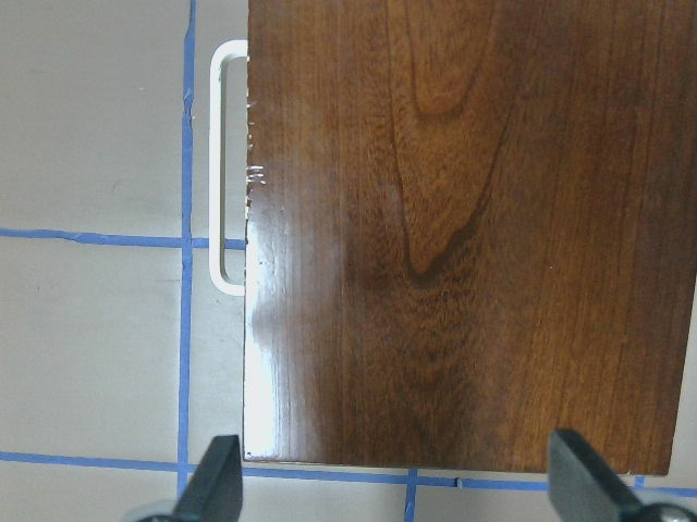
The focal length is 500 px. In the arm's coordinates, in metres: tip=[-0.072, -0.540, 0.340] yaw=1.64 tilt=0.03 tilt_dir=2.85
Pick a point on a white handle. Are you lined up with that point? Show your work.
White handle: at (233, 49)
Where the gripper would land: (372, 341)
Error right in the picture ≈ -0.084 m
Error up in the picture ≈ 0.181 m
Picture right, in the arm's axes = (cos(yaw), sin(yaw)) = (cos(1.64), sin(1.64)) = (-0.069, 0.998)
Picture up, in the arm's axes = (-sin(yaw), cos(yaw)) = (-0.998, -0.069)
Move = error right * picture right + error up * picture up = -0.084 * (-0.069, 0.998) + 0.181 * (-0.998, -0.069) = (-0.175, -0.096) m
New position = tip + move = (-0.072, -0.540) + (-0.175, -0.096) = (-0.247, -0.636) m
Distance to move = sqrt((-0.175)^2 + (-0.096)^2) = 0.200 m
Lined up (within 0.02 m)? 0.200 >= 0.02, so no
